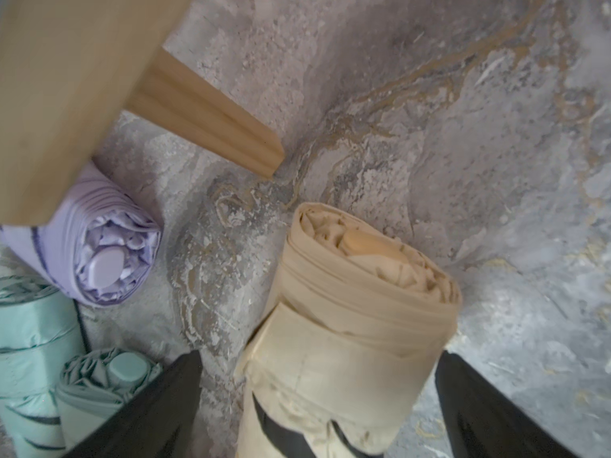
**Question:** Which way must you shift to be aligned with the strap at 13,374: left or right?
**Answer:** Left.

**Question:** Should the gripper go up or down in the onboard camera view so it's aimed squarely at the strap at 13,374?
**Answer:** Down.

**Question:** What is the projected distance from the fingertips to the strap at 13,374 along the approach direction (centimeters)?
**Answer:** 4.6 cm.

